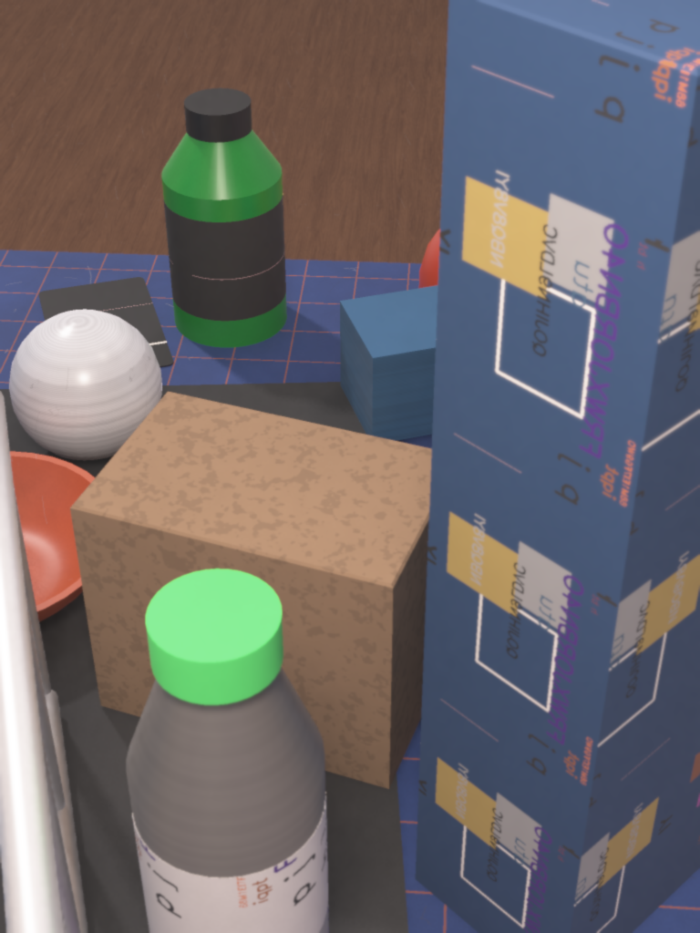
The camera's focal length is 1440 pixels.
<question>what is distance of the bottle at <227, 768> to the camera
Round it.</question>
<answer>Around 0.32m</answer>
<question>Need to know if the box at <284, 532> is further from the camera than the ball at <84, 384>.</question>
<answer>No</answer>
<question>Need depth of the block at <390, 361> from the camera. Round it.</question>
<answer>Around 0.60m</answer>
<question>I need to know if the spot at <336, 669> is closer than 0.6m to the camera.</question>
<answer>Yes</answer>
